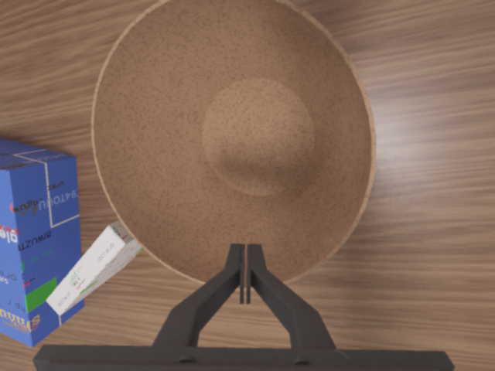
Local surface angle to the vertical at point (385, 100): 90 degrees
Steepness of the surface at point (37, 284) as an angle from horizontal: 90 degrees
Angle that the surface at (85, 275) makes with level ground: 0 degrees
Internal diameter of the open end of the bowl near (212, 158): 172 mm
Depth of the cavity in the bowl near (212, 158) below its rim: 87 mm
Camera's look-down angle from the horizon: 66 degrees
